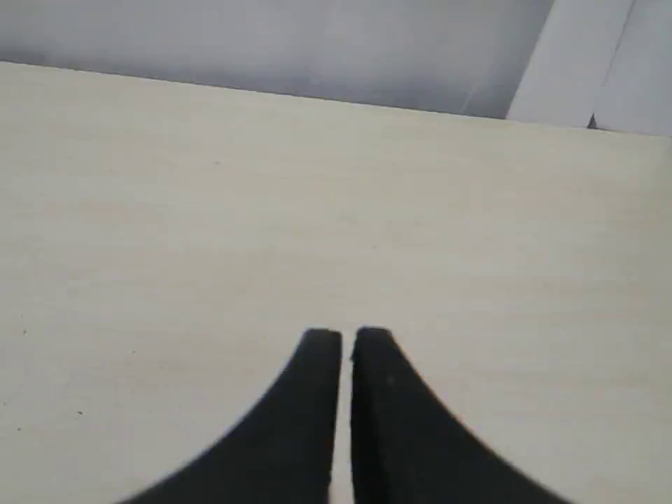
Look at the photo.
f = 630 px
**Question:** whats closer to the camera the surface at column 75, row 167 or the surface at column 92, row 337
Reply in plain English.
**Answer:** I'd say the surface at column 92, row 337.

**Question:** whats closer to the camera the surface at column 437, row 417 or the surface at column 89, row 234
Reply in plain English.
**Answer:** I'd say the surface at column 437, row 417.

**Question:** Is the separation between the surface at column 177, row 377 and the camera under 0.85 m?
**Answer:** yep

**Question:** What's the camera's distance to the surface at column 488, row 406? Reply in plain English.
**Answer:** 0.360 m.

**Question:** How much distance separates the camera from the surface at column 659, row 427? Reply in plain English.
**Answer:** Looks like 0.367 m.

